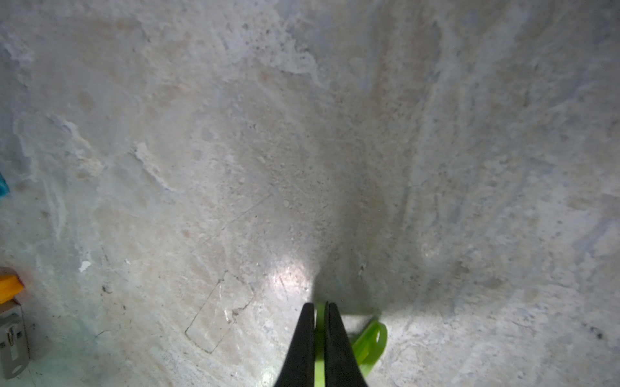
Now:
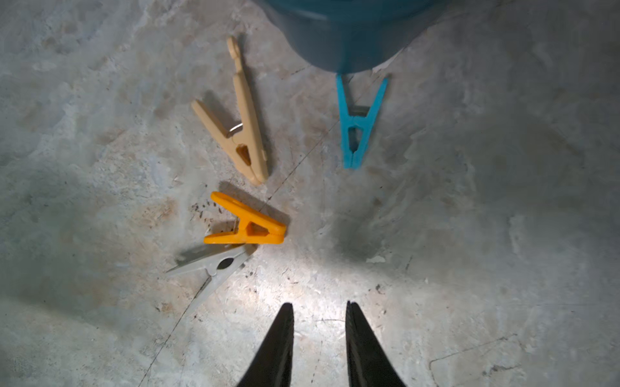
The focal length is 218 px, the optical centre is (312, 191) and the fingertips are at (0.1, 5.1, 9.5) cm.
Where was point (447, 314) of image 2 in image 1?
[164, 283]
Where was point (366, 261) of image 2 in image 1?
[80, 272]
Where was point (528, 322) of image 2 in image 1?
[229, 251]
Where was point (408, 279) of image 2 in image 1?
[115, 269]
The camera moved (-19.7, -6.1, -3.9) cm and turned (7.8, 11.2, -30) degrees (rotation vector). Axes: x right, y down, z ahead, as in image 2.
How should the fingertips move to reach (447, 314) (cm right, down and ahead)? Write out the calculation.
Match in image 1: (164, 283)
Lens distortion: small
Corrected for the turn = (164, 283) rotated by (-7.8, -11.2, 30) degrees = (38, 217)
Parallax in x = 38 - 447 = -409 px
Pixels from centre = 38 - 312 = -274 px
Depth = (focal length * move right - pixels from centre * move ahead) / parallax = (218 * (-19.7) - (-274) * (-3.9)) / (-409) = (-4294.6 - 1068.6) / (-409) = -5363.2 / (-409) = 13.1 cm
Right of the camera ≈ 8.1 cm
Down from the camera ≈ 6.9 cm
From the fingertips = (right, down, depth) - fingertips = (8.1, 6.9, 13.1) - (0.1, 5.1, 9.5) = (8.0, 1.8, 3.6) cm
Is that point where the fingertips would close? no
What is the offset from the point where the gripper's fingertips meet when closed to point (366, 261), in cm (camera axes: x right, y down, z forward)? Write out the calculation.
Match in image 1: (80, 272)
Lens distortion: small
Corrected for the turn = (80, 272) rotated by (-7.8, -11.2, 30) degrees = (-68, 149)
Parallax in x = -68 - 366 = -434 px
Pixels from centre = -68 - 312 = -380 px
Depth = (focal length * move right - pixels from centre * move ahead) / parallax = (218 * (-19.7) - (-380) * (-3.9)) / (-434) = (-4294.6 - 1482) / (-434) = -5776.6 / (-434) = 13.3 cm
Right of the camera ≈ 3.3 cm
Down from the camera ≈ 4.0 cm
From the fingertips = (right, down, depth) - fingertips = (3.3, 4.0, 13.3) - (0.1, 5.1, 9.5) = (3.2, -1.1, 3.8) cm
Is that point where the fingertips would close? no
